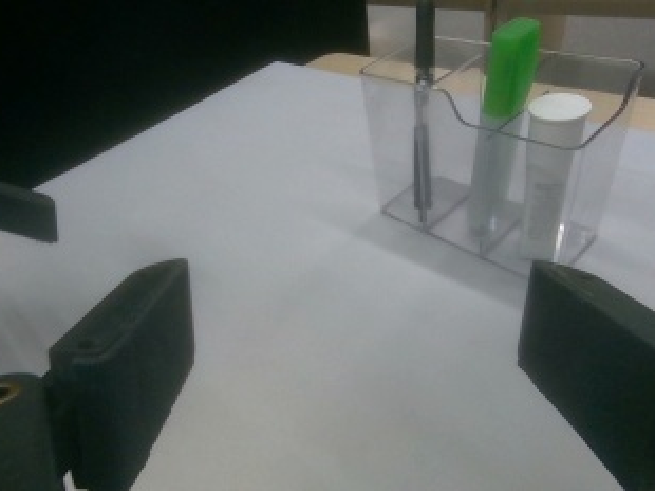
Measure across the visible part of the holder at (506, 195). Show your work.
Actual span ≈ 13.0 cm
Opposite edges: (372, 142), (614, 171)
Apparent span = sqrt((614 - 372)^2 + (171 - 142)^2) = 244 px
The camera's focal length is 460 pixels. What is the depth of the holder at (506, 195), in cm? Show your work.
Distance = focal length * actual span / apparent span = 460 * 13.0 / 244 = 24.5 cm
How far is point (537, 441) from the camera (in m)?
0.192
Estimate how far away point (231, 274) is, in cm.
30.9
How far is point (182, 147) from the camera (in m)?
0.468
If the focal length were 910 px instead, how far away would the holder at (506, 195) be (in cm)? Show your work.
Distance = focal length * actual span / apparent span = 910 * 13.0 / 244 = 48.5 cm
